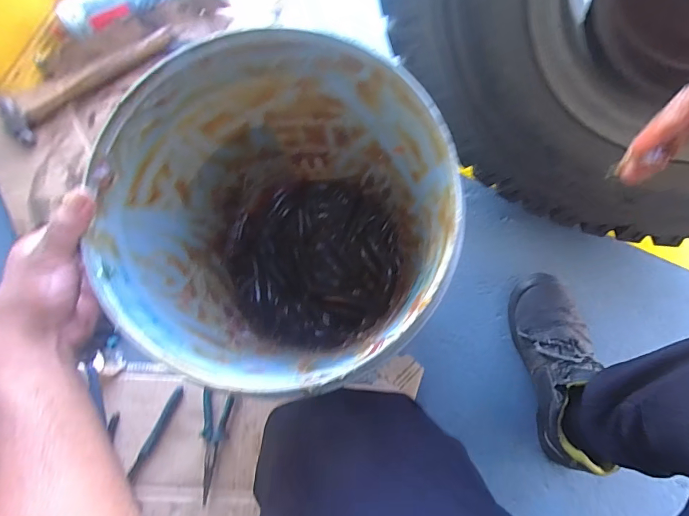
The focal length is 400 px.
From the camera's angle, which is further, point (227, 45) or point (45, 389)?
point (227, 45)

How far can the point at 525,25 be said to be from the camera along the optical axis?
0.415 meters

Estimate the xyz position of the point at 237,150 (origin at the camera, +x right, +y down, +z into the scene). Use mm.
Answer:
(-134, -137, 506)

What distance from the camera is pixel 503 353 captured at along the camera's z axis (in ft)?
2.111

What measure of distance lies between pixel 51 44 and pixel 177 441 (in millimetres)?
814

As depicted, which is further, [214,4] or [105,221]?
[214,4]

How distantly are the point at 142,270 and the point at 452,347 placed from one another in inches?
18.49

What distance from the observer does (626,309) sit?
646 mm

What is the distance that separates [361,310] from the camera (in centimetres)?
62.8

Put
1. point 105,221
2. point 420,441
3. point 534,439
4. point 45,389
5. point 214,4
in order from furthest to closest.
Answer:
point 214,4, point 534,439, point 420,441, point 105,221, point 45,389

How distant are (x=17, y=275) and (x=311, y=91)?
0.309 meters

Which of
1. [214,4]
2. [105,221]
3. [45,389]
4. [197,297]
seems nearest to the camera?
[45,389]

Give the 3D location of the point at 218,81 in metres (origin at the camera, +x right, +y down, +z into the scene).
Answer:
(-0.123, -0.174, 0.393)

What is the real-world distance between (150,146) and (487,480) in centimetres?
65.0

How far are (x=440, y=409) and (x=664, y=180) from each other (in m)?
0.442

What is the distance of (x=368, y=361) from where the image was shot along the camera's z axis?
0.940ft

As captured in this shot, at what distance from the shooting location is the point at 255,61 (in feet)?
1.229

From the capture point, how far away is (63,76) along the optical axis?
81.5 cm

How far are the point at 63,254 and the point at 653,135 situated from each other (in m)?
0.449

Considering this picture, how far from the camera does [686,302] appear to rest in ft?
2.071

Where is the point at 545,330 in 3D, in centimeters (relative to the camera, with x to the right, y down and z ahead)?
(29.9, 10.8, 57.6)

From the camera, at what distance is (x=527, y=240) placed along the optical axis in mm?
674

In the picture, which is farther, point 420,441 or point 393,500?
point 420,441
